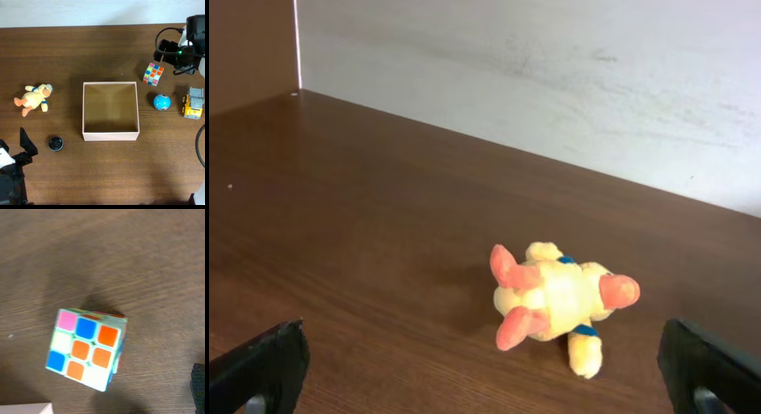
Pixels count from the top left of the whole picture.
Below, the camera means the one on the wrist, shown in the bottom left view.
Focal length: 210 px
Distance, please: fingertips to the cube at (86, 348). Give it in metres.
0.077
